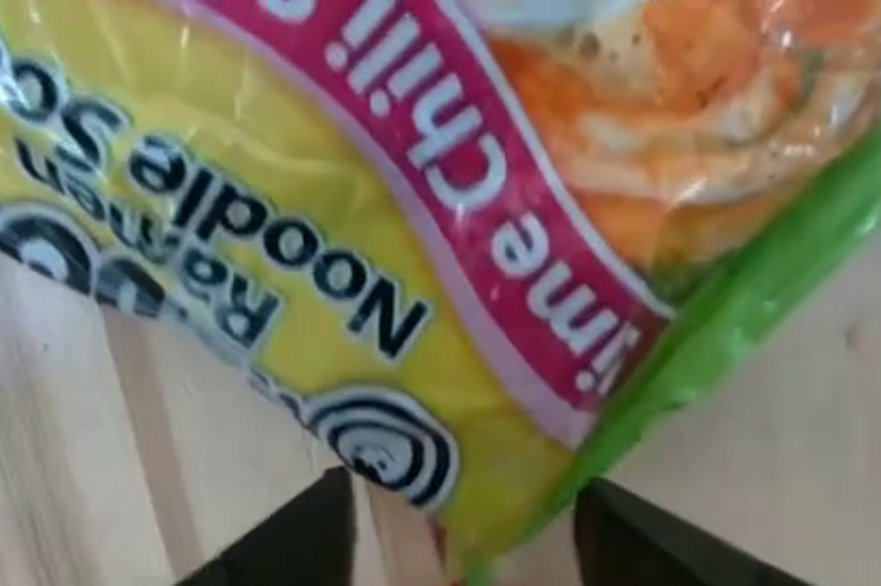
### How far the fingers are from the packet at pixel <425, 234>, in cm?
4.7 centimeters

